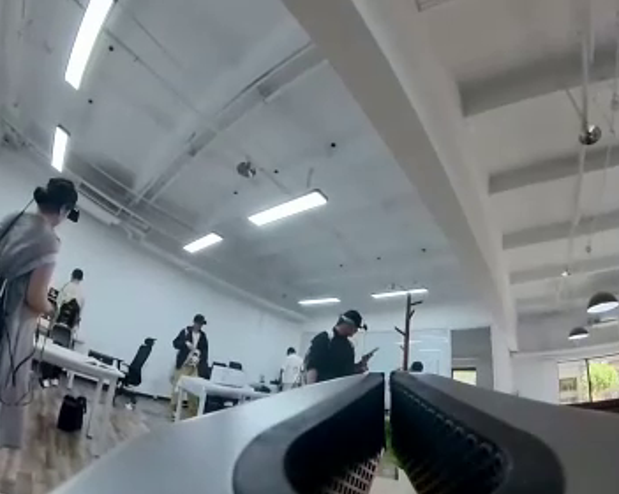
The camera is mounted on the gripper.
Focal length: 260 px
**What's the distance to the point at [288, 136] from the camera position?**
328.1 cm

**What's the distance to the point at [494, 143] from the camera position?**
258.4 cm

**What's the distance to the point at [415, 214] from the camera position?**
403.4 cm

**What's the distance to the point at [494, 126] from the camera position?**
237.7 cm

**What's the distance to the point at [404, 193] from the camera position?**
367.3 cm

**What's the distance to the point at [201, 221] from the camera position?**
568.1 cm

